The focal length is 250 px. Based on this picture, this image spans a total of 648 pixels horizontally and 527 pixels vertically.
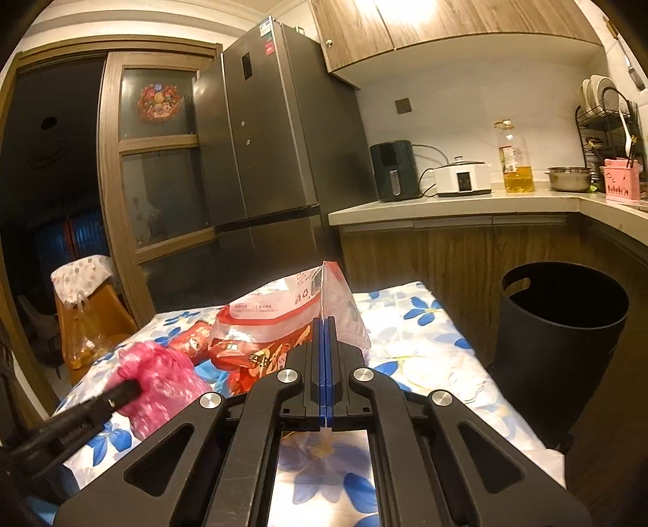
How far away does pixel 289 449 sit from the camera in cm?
19.7

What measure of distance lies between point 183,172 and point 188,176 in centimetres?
4.3

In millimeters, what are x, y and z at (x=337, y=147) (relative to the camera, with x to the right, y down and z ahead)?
(73, -562, 1102)

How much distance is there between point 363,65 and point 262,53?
0.505 m

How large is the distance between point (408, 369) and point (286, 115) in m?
0.938

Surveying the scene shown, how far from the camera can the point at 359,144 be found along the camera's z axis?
1.284m

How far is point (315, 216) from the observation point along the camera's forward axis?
970 mm

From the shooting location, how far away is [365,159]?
1.341m

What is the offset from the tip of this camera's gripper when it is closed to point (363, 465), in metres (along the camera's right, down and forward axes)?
(0.036, 0.142, 0.040)

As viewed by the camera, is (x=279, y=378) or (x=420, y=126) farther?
(x=420, y=126)

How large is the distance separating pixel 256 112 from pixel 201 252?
847 millimetres

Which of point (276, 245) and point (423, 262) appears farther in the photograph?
point (276, 245)

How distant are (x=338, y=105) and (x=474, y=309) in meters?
1.154

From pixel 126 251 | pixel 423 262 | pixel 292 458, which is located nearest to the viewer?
pixel 292 458

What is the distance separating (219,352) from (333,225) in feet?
2.961

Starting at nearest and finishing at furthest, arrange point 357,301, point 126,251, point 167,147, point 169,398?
point 169,398 < point 357,301 < point 126,251 < point 167,147

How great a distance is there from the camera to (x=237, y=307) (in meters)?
0.216

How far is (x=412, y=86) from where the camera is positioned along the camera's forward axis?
1.102 metres

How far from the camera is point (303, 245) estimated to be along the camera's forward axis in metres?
1.001

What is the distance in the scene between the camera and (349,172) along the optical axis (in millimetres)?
1183

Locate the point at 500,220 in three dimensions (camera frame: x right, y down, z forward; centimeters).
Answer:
(59.1, -14.8, 67.0)

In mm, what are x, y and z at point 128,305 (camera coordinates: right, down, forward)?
(-998, 203, 989)

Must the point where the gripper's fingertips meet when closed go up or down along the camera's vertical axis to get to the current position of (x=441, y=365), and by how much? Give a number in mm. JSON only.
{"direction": "down", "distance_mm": 92}

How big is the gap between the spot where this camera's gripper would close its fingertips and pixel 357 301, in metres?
0.430

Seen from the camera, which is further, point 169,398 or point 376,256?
point 376,256

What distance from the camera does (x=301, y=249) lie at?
101.9 centimetres

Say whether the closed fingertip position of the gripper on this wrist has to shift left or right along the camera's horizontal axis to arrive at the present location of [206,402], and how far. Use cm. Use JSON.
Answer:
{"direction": "left", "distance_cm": 3.9}
